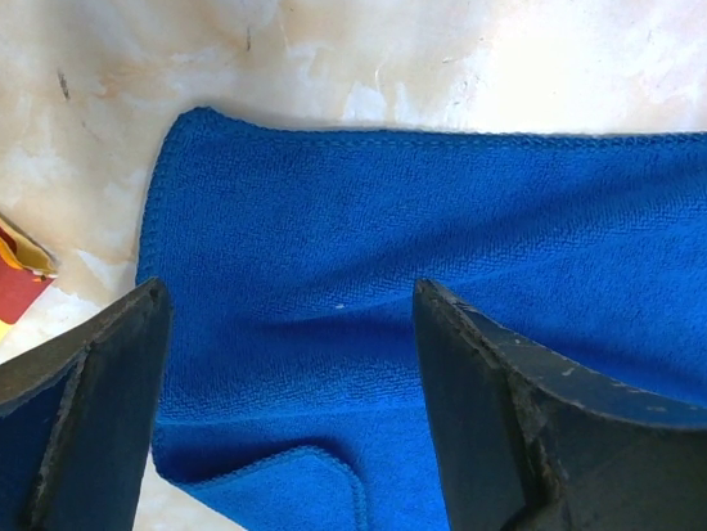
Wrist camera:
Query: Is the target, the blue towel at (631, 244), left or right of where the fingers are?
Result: right
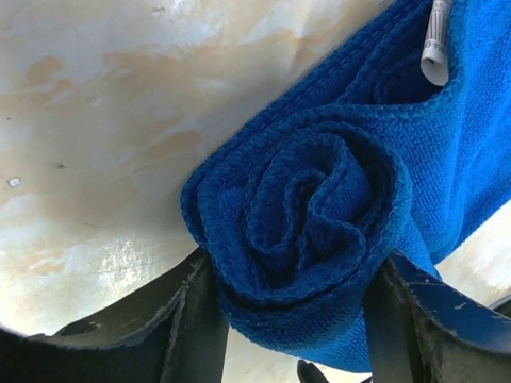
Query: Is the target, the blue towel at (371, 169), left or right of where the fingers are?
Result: right
